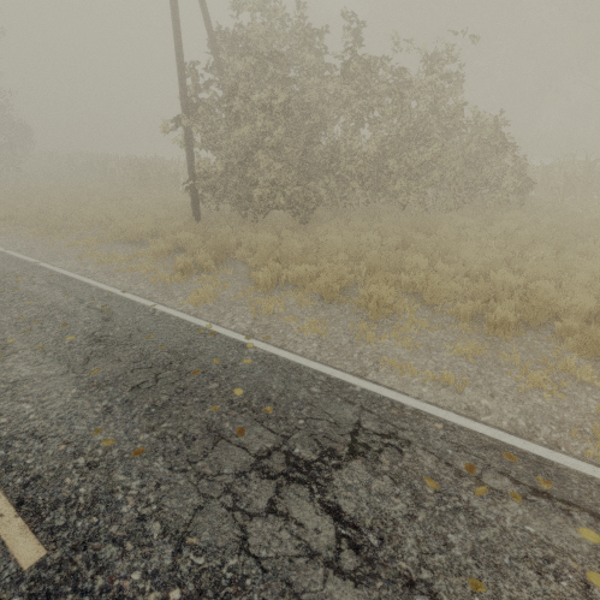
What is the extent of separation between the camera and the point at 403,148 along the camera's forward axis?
41.0 feet

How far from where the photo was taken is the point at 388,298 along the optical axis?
269 inches

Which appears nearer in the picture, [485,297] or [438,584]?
[438,584]

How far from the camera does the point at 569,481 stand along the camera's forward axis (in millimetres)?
3838

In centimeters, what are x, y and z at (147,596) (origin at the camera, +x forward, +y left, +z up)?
(300, 115, -222)

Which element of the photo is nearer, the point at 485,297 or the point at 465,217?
the point at 485,297

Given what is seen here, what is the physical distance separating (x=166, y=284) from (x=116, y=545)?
21.2ft

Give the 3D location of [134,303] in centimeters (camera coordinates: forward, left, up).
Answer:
(794, 343, -5)

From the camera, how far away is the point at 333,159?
12311 millimetres

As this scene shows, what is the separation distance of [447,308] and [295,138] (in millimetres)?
7290

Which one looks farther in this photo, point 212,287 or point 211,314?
point 212,287

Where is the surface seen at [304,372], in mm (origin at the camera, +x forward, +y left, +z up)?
(5592, -68, -1018)

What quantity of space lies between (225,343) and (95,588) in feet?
12.0

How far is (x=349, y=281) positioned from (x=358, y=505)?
217 inches

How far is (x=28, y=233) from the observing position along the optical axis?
549 inches

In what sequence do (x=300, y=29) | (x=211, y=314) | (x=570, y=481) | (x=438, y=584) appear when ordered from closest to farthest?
(x=438, y=584)
(x=570, y=481)
(x=211, y=314)
(x=300, y=29)

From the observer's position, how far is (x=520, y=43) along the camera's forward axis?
3230 cm

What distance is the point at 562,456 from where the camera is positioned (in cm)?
413

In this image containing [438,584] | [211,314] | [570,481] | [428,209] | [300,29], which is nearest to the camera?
[438,584]

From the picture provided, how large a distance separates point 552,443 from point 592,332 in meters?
2.90

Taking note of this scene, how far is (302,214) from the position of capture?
41.2 feet

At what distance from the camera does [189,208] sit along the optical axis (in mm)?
15802
